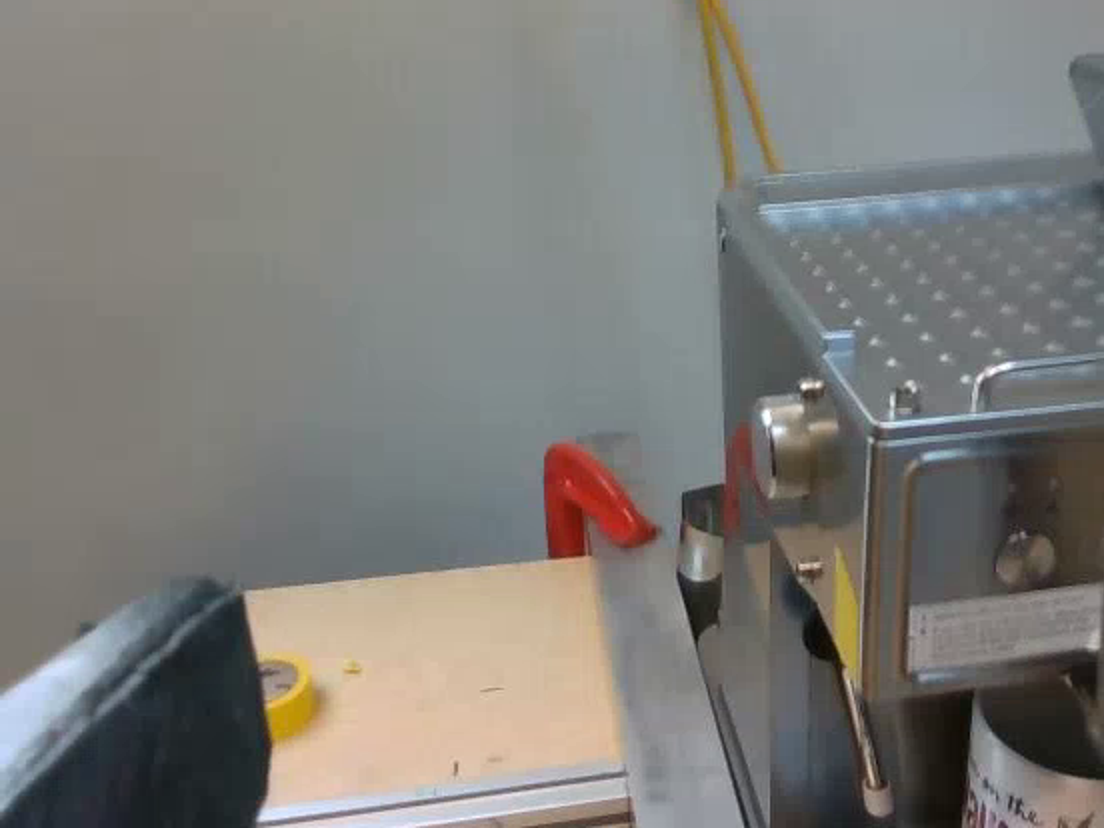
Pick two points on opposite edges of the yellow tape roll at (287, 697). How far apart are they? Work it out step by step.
True span ≈ 4.9 cm
Opposite edges: (286, 656), (295, 735)
Apparent span = sqrt((295 - 286)^2 + (735 - 656)^2) = 80 px
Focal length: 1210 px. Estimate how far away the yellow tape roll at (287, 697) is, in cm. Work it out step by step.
Distance from the camera = focal length * true span / apparent span = 1210 * 4.9 / 80 = 74.1 cm
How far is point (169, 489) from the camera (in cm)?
91.5
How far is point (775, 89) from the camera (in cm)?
86.2
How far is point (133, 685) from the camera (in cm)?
9.5
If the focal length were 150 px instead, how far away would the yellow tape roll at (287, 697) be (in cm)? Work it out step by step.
Distance from the camera = focal length * true span / apparent span = 150 * 4.9 / 80 = 9.2 cm
